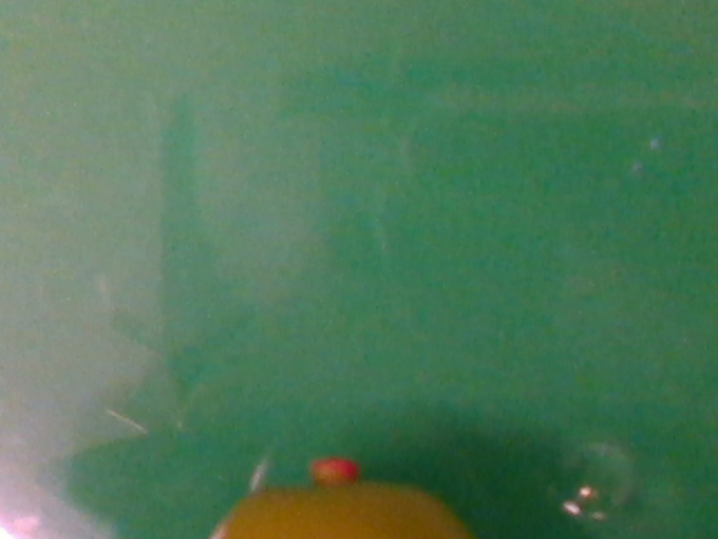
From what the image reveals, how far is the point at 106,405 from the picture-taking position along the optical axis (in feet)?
0.530

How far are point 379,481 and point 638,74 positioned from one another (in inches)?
2.18

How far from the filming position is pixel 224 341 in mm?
160

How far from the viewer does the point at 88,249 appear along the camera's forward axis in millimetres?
160

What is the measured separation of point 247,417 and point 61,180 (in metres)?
0.035

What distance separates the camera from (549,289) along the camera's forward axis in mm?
158

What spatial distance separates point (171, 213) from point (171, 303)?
0.010 m

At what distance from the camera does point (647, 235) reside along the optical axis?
15.6 centimetres

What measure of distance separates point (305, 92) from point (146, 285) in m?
0.029

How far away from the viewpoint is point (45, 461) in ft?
0.534

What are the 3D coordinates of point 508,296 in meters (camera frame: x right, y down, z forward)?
(0.017, 0.003, 0.158)

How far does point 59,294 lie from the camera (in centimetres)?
16.1

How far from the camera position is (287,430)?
16.1cm

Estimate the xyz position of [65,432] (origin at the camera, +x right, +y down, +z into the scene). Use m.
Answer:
(-0.035, 0.019, 0.162)

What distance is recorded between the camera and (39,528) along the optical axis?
16.4 centimetres

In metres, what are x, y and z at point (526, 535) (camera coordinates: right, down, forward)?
(0.020, 0.032, 0.161)

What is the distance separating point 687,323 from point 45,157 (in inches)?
3.00

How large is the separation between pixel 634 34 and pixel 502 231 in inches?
1.02
